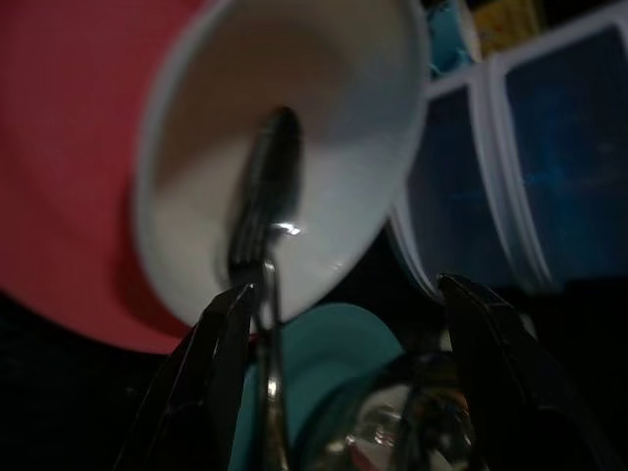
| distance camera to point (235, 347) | 3.6 inches |
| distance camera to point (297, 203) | 8.3 inches |
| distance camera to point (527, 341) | 3.0 inches |
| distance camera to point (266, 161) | 7.4 inches |
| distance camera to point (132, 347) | 6.5 inches |
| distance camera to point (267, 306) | 6.9 inches |
